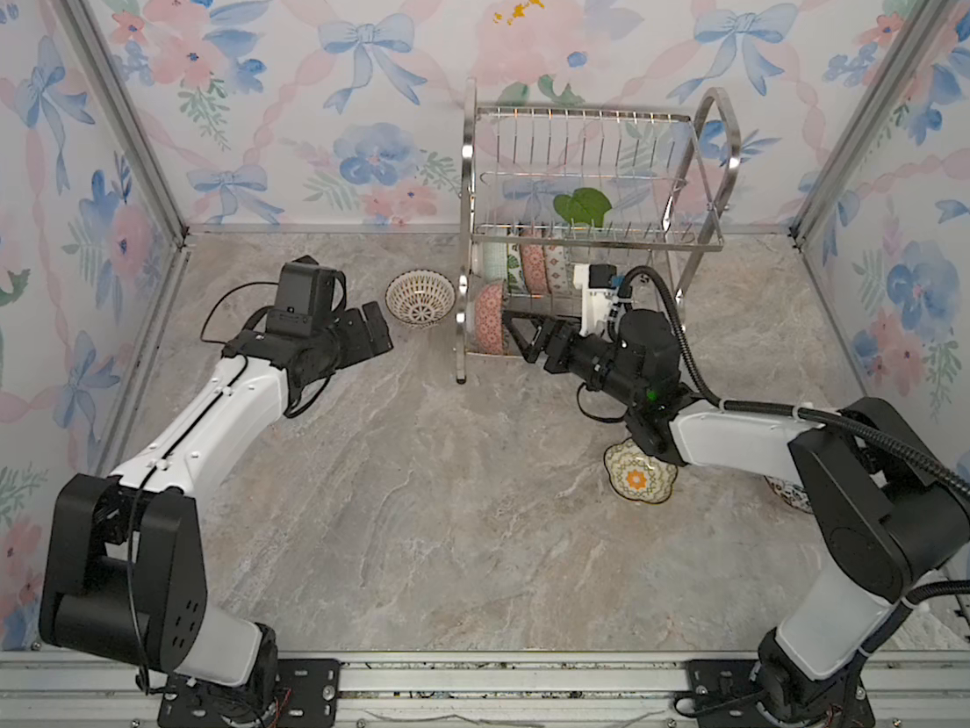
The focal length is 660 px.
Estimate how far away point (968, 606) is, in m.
0.868
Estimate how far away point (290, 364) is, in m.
0.622
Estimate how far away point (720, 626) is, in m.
0.805
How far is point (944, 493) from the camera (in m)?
0.500
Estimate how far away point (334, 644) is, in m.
0.791
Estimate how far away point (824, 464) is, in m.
0.495
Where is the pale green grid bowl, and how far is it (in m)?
(495, 253), 1.017 m
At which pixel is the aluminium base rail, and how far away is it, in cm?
(558, 709), 75.1 cm
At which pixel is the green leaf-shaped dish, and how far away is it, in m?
(587, 206), 0.874 m
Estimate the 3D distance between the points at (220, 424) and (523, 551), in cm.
49.5
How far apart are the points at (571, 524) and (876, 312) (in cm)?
62.8
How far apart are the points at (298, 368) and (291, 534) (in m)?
0.348
